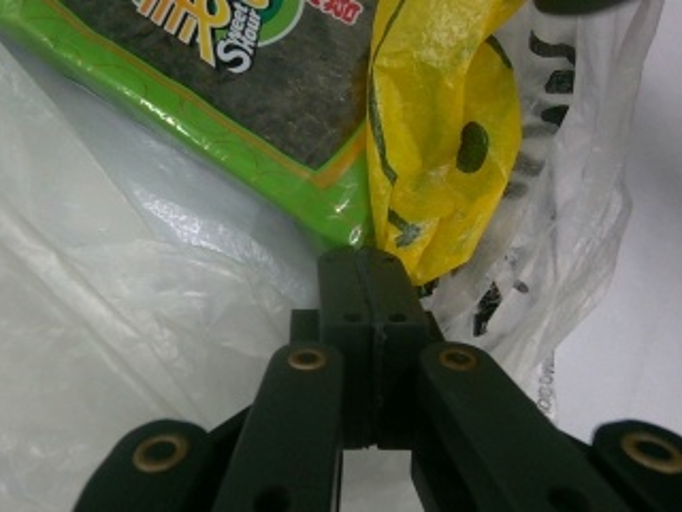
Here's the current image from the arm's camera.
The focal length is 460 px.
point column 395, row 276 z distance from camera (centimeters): 9
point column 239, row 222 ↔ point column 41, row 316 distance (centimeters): 5
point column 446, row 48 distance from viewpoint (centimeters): 9
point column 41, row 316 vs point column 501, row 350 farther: point column 501, row 350
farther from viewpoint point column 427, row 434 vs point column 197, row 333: point column 197, row 333
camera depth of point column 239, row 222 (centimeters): 12
